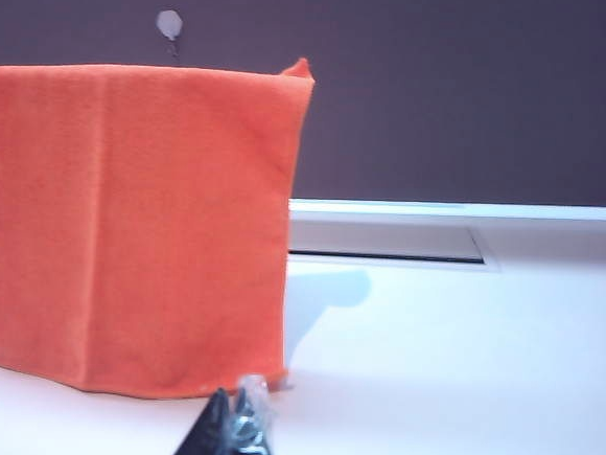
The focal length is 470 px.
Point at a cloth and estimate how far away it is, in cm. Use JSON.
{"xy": [126, 225], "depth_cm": 34.8}
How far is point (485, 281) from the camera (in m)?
0.48
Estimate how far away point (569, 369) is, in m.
0.36
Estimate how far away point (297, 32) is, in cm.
57.4
